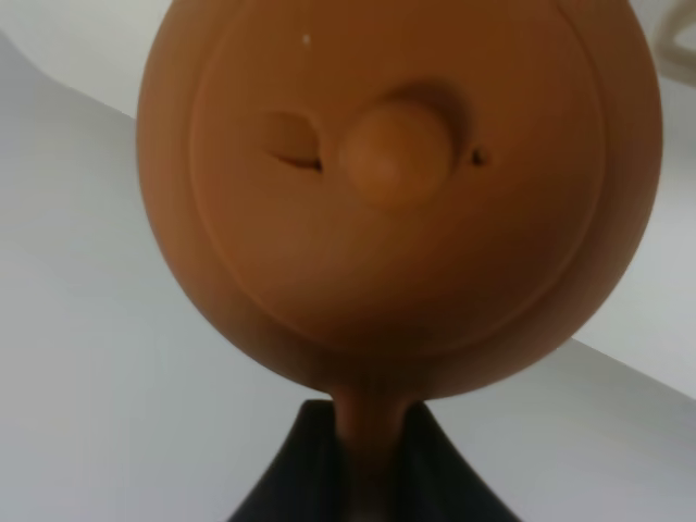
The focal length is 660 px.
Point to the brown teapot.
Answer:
[397, 184]

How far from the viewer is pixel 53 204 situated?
0.535 m

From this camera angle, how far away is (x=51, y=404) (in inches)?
20.17

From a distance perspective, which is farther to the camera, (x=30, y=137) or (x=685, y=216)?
(x=30, y=137)

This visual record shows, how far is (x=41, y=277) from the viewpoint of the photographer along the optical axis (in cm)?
52.8

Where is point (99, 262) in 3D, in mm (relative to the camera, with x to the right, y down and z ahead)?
(-198, 4, 536)

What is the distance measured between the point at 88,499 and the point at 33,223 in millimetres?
217

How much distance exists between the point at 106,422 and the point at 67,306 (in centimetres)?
9.8

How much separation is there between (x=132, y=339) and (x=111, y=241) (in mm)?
82

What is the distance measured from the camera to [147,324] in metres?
0.525

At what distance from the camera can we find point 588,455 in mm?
457

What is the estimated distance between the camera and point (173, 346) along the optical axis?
20.34 inches

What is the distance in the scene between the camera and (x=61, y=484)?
0.492 m

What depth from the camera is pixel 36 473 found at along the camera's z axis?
0.497 meters

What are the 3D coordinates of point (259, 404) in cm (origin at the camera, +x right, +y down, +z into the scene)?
(-6.4, 10.9, 49.4)

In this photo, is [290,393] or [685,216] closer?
[685,216]

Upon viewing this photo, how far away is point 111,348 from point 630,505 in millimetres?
391
